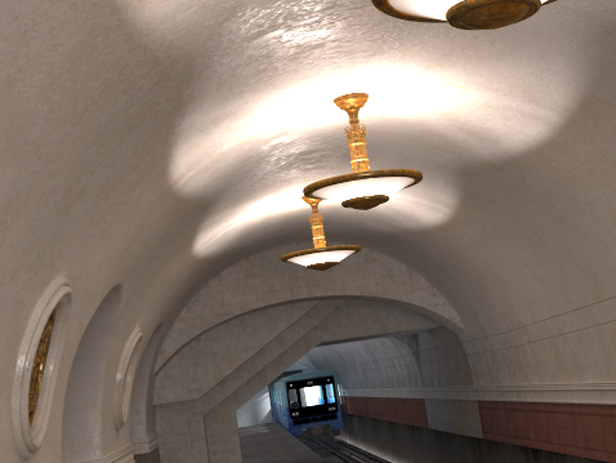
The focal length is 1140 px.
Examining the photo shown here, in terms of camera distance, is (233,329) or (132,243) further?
(233,329)

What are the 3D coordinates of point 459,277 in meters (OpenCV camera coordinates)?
(2.29, 0.70, 17.15)

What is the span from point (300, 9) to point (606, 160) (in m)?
3.62

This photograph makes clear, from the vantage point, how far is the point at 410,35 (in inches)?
317

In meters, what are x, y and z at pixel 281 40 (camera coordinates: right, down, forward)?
(-0.16, -1.23, 7.50)

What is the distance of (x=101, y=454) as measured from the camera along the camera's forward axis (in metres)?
12.1

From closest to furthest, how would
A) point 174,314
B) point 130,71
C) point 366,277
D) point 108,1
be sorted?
point 108,1 → point 130,71 → point 174,314 → point 366,277

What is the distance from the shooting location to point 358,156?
9.53 meters

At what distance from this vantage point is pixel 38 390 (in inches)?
325

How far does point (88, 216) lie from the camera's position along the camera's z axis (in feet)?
25.5

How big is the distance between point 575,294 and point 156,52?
25.3 feet

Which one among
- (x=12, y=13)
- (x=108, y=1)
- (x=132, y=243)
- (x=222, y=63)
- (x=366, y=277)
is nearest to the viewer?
(x=12, y=13)

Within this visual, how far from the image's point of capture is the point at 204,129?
28.6 ft

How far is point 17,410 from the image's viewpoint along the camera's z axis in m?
7.32

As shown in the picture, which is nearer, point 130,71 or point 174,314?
point 130,71

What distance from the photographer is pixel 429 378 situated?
24467mm

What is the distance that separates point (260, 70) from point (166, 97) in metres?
0.99

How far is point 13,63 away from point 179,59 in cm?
204

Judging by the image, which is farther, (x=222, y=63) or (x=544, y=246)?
(x=544, y=246)

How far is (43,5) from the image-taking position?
458 centimetres

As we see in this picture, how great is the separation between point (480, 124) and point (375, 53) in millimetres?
2108

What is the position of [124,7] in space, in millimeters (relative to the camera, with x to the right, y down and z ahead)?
(-827, -1015, 5338)

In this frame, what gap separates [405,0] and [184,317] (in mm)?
14428
